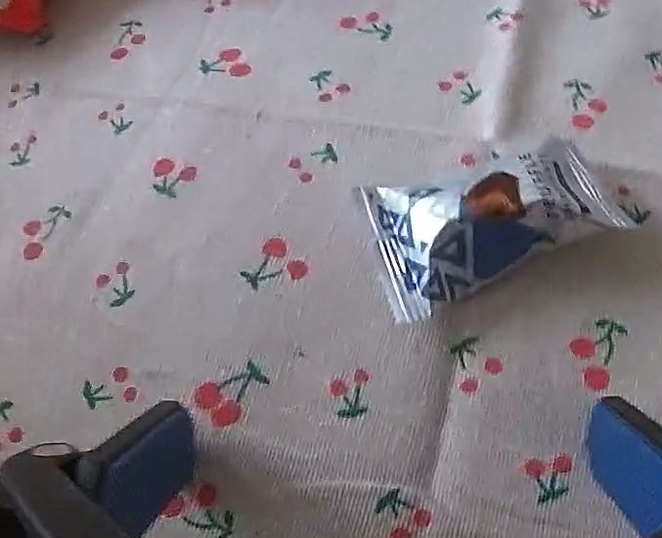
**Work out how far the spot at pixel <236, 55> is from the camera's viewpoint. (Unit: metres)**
0.226 metres

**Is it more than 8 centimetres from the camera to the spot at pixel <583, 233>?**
yes

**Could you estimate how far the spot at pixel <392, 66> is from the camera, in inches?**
8.5 inches

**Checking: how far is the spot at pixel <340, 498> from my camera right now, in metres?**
0.152 metres

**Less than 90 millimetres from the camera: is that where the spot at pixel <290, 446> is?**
no

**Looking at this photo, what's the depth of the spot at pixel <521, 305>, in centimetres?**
17.1 centimetres

